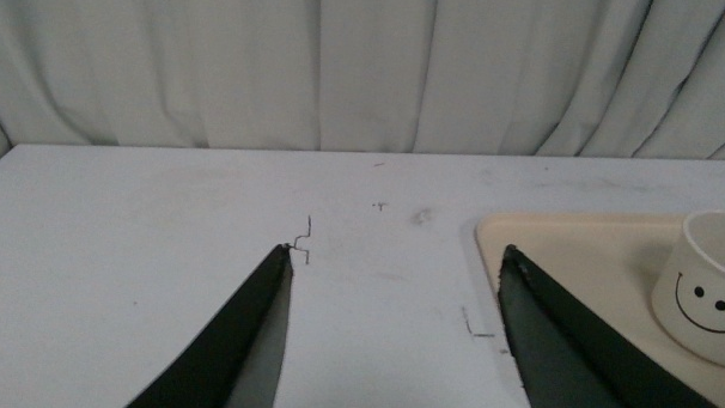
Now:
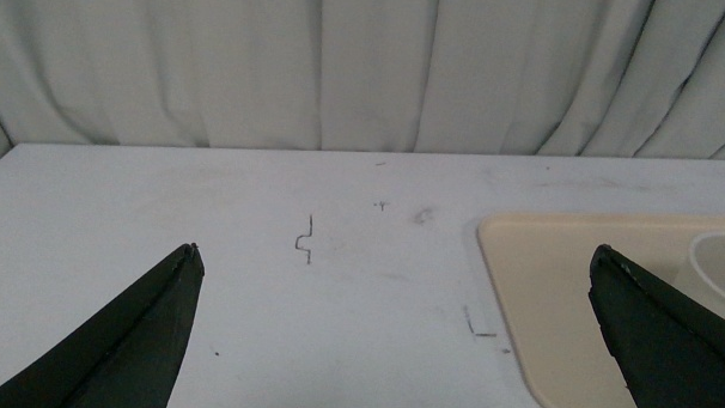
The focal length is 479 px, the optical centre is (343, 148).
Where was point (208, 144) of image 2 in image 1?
[207, 144]
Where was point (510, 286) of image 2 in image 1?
hidden
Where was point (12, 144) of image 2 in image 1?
[11, 144]
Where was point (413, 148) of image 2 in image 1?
[411, 149]
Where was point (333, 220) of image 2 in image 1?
[331, 221]
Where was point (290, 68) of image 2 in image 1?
[288, 69]
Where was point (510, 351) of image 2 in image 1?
[507, 351]
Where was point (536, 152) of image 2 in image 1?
[535, 153]
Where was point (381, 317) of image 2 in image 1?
[378, 318]
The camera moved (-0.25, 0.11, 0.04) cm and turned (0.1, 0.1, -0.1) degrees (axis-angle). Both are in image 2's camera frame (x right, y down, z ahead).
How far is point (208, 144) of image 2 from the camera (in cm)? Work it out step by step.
Match in image 1: (207, 144)
Lens distortion: small
Corrected for the turn = (207, 144) rotated by (-0.1, -0.1, 0.1) degrees = (206, 145)
Disparity in x = 206 - 208 = -2 px, too small to triangulate
Depth ≈ 61.8 cm
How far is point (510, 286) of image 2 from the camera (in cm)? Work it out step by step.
Match in image 1: hidden, so can't triangulate
Depth ≈ 42.8 cm
